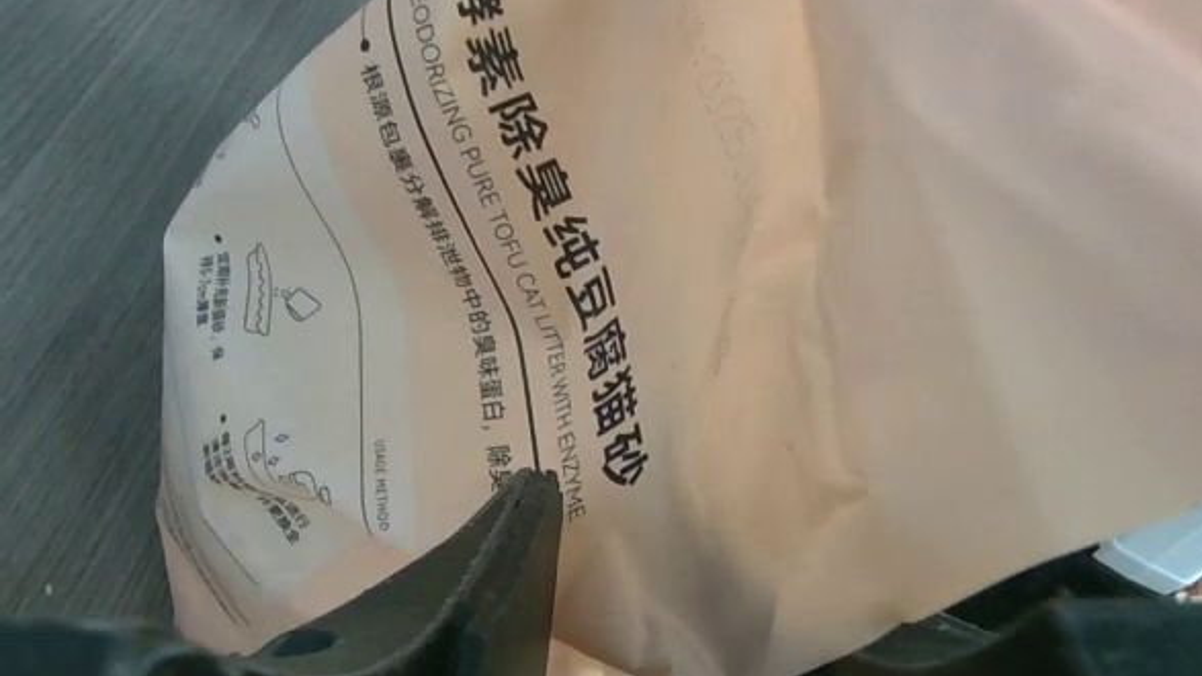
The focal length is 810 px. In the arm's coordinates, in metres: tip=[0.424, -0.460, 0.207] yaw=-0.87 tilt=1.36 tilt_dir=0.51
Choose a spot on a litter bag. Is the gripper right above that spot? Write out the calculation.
Litter bag: at (856, 232)
Going straight down, the gripper lands at: (291, 605)
Gap right in the image ~ -0.024 m (measured in the arm's xy plane; from this camera angle, the point appears right of the landing spot)
Gap up in the image ~ 0.010 m
Image right, in the arm's axes = (cos(yaw), sin(yaw)) = (cos(-0.87), sin(-0.87)) = (0.645, -0.764)
Image up, in the arm's axes = (-sin(yaw), cos(yaw)) = (0.764, 0.645)
Move = gap right * image right + gap up * image up = -0.024 * (0.645, -0.764) + 0.010 * (0.764, 0.645) = (-0.008, 0.025) m
Goal = tip + move = (0.424, -0.460) + (-0.008, 0.025) = (0.416, -0.435) m
Distance to move = sqrt((-0.008)**2 + 0.025**2) = 0.026 m
Lined up (within 0.02 m)? 0.026 >= 0.02, so no
